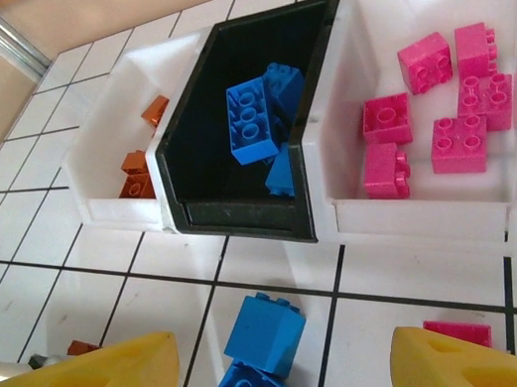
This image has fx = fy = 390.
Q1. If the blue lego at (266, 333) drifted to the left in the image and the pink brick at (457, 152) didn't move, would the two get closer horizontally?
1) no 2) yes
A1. 1

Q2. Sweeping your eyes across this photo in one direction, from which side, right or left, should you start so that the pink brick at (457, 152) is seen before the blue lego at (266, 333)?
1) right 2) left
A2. 1

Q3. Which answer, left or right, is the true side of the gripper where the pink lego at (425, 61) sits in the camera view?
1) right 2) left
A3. 1

